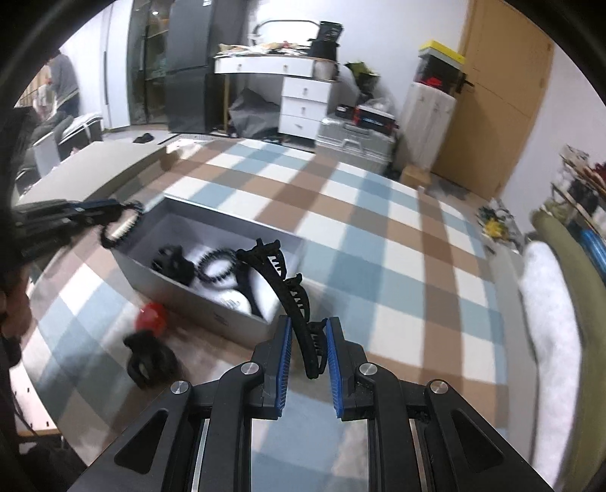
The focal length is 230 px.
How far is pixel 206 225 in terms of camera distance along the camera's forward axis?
0.819 feet

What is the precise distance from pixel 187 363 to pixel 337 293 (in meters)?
0.178

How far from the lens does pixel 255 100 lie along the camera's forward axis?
5.571 ft

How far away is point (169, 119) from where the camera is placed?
1.631 meters

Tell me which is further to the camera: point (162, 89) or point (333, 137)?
point (162, 89)

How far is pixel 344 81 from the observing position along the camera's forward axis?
4.871ft

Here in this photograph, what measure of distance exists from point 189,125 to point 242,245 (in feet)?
7.050

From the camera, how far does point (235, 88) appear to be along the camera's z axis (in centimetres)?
166.9

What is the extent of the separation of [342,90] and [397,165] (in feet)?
2.741

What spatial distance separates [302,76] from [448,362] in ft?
5.702

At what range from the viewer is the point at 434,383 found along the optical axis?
0.204 feet

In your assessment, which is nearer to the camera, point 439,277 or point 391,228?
point 439,277

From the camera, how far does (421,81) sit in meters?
1.084

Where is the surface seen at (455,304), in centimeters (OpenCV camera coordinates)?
(20.8, 5.9, 28.3)

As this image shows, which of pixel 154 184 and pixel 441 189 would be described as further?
pixel 441 189

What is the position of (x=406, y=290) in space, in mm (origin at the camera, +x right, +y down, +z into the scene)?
(126, 36, 285)

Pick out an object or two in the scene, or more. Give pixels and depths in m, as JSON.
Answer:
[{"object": "red badge", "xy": [152, 316], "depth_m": 0.192}, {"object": "long black toothed hair clip", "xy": [284, 288], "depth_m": 0.129}, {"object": "grey box", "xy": [227, 223], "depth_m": 0.238}]

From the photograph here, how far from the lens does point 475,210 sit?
1539mm
